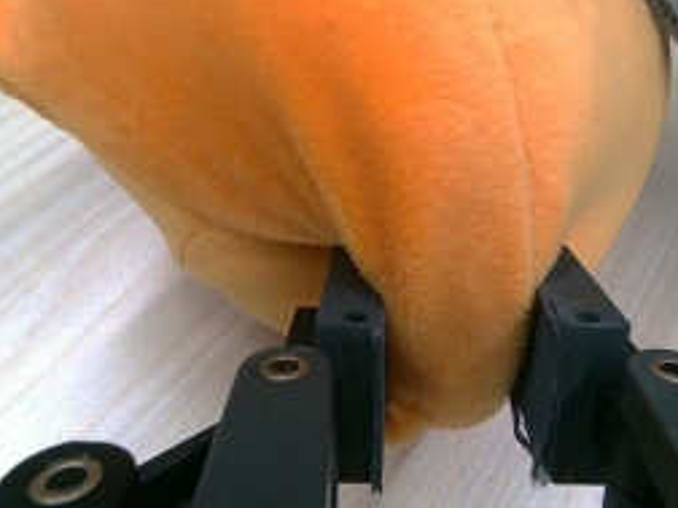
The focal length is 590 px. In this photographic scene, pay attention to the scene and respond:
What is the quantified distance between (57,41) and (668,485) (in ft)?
0.315

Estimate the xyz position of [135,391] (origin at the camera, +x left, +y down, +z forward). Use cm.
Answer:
(4.8, 3.3, 14.4)

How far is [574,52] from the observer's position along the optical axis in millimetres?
71

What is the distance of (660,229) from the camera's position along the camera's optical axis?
181mm

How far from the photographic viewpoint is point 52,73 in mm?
91

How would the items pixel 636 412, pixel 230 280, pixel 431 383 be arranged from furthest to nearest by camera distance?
pixel 230 280 → pixel 431 383 → pixel 636 412

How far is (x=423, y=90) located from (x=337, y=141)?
1.3 cm

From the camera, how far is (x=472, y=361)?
8.4 cm

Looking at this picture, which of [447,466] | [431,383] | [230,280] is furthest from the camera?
[447,466]

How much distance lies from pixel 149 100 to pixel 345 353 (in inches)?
1.79

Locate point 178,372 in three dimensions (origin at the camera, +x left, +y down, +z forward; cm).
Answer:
(3.9, 2.9, 14.8)

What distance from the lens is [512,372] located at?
0.085 m

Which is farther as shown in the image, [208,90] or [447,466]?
[447,466]

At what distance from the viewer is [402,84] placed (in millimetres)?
68

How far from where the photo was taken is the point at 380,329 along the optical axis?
0.077 meters

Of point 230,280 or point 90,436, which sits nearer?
point 230,280

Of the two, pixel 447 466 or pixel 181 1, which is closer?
pixel 181 1

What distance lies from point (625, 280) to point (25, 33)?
0.524 feet

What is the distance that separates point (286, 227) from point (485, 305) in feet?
0.111

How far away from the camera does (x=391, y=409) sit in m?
0.094

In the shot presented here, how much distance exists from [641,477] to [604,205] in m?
0.048

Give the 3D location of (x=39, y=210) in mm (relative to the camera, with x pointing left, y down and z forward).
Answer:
(84, -12, 174)

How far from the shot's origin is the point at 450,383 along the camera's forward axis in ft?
0.282
